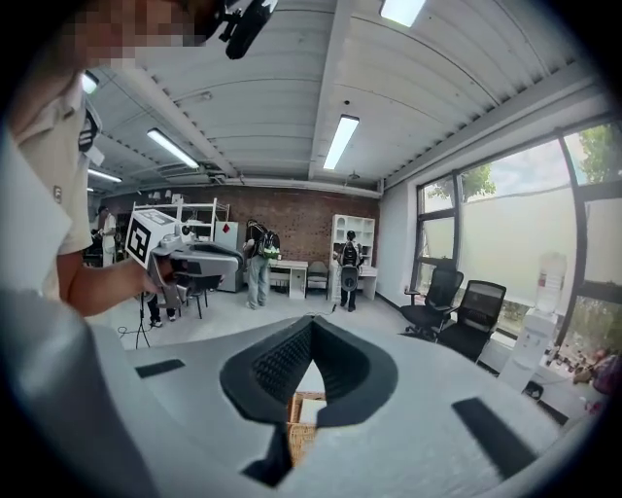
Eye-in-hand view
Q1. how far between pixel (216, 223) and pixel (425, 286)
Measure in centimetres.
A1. approx. 438.8 centimetres

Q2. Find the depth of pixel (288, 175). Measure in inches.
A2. approx. 136.2 inches

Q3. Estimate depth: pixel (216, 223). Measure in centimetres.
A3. approx. 273.3 centimetres

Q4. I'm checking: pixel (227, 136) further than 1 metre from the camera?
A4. yes

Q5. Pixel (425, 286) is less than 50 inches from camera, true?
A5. no

